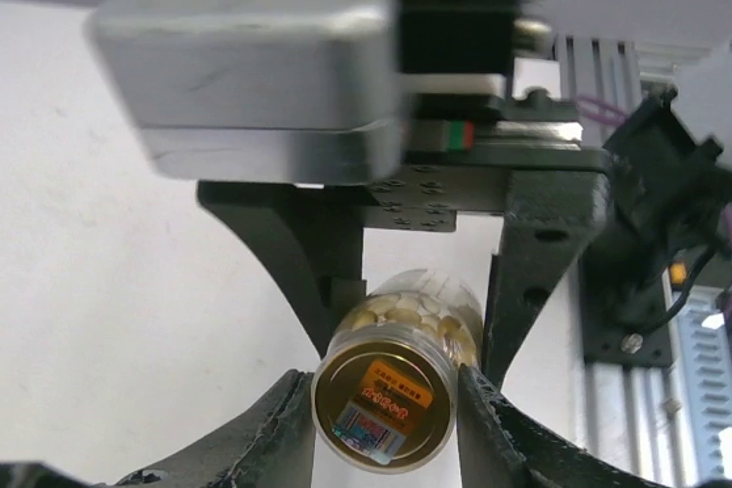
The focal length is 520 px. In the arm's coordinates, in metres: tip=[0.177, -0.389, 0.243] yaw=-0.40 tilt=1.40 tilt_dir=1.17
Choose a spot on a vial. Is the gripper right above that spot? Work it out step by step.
Vial: at (386, 378)
Spot straight below the gripper: (389, 380)
Gap right in the picture ≈ -0.001 m
Gap up in the picture ≈ -0.006 m
Picture right, in the arm's axes = (cos(yaw), sin(yaw)) = (cos(-0.40), sin(-0.40)) = (0.921, -0.389)
Picture up, in the arm's axes = (-sin(yaw), cos(yaw)) = (0.389, 0.921)
Move = gap right · picture right + gap up · picture up = -0.001 · (0.921, -0.389) + (-0.006) · (0.389, 0.921) = (-0.003, -0.005) m
New position = tip + move = (0.177, -0.389) + (-0.003, -0.005) = (0.174, -0.394) m
Length of the move = √((-0.003)² + (-0.005)²) = 0.006 m
Lined up (within 0.02 m)? 0.006 < 0.02, so yes
